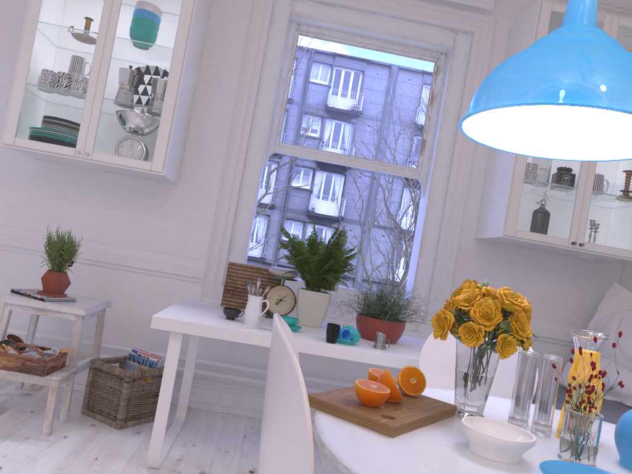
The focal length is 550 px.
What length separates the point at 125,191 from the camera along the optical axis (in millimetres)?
3163

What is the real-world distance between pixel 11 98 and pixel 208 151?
1029mm

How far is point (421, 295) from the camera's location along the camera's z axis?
3.31 metres

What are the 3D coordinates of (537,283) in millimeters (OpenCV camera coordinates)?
(1346, 283, 3329)

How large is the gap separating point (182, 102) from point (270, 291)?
3.66ft

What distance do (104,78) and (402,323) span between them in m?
1.92

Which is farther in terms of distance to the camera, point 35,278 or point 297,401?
point 35,278

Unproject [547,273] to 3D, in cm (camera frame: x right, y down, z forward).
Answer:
(141, 22, 334)

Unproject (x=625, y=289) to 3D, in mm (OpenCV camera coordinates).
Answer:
(1768, 301, 3127)

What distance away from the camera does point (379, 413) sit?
117cm

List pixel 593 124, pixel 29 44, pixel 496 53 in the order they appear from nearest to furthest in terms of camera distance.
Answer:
pixel 593 124 < pixel 29 44 < pixel 496 53

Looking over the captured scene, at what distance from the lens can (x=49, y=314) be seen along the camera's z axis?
2.57 metres

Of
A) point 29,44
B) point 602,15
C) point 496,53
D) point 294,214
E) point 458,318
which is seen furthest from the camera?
point 294,214

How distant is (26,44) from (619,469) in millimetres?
3017

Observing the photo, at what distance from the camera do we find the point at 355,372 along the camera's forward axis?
3.24 meters

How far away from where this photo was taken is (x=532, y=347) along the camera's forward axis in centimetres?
332

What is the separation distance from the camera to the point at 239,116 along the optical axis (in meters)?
3.21

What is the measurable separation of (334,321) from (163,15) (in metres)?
1.91

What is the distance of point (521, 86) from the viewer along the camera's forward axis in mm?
1364

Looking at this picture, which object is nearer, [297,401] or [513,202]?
[297,401]

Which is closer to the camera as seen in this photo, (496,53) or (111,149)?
(111,149)

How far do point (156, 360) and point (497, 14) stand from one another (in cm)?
282

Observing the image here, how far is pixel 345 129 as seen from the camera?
341 cm
